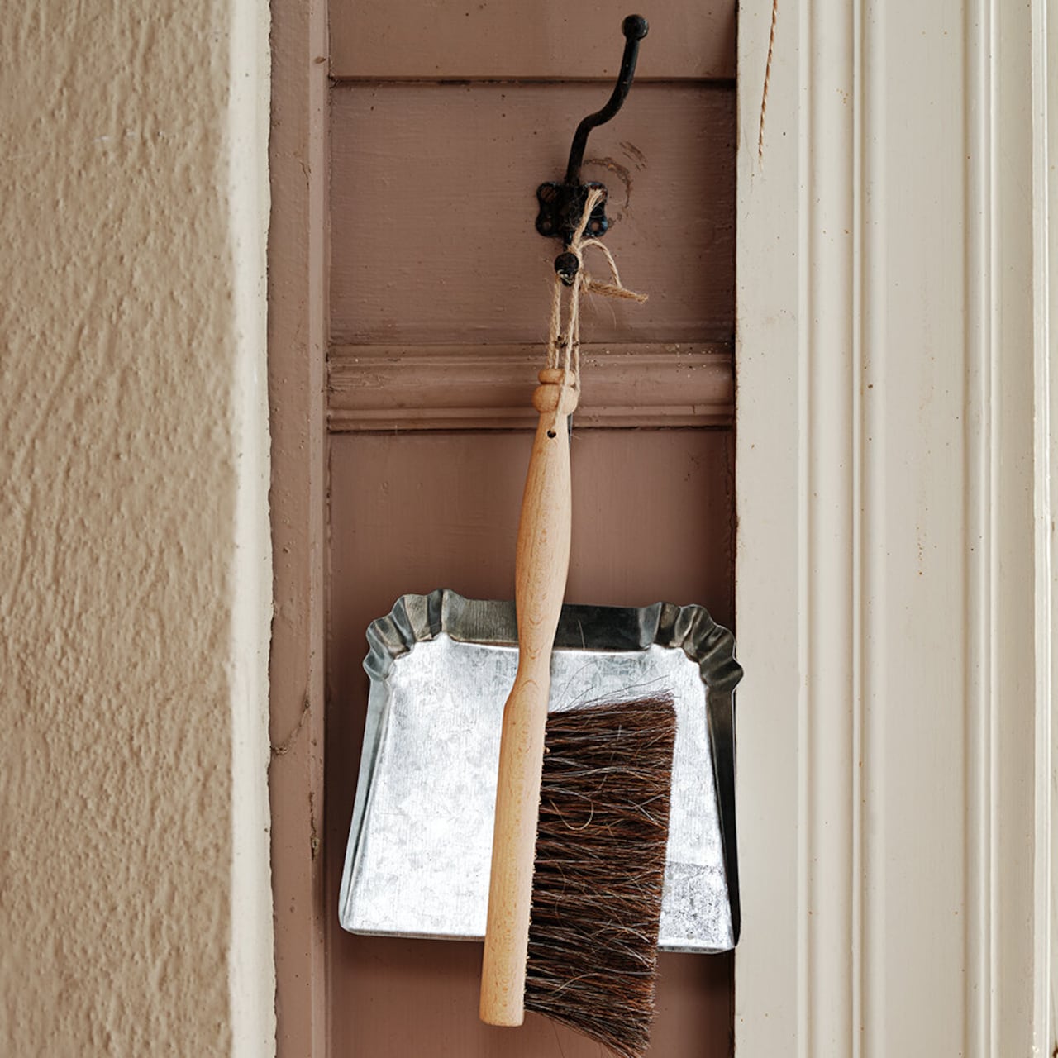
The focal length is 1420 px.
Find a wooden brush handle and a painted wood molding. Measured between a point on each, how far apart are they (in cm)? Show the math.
Wooden brush handle: at (527, 702), depth: about 75.4 cm
Painted wood molding: at (516, 380), depth: about 80.3 cm
Offset in the image plane: about 17.7 cm
Depth offset = 80.3 - 75.4 = 4.9 cm
Straight-line distance = sqrt(offset in the image plane^2 + depth offset^2) = sqrt(17.7^2 + 4.9^2) = 18.4 cm
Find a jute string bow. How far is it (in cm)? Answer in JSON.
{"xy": [581, 286], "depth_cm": 78.3}
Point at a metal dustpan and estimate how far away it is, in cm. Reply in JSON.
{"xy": [459, 758], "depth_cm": 79.4}
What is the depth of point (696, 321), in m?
0.815
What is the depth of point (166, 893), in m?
0.744
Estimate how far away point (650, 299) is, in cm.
81.5
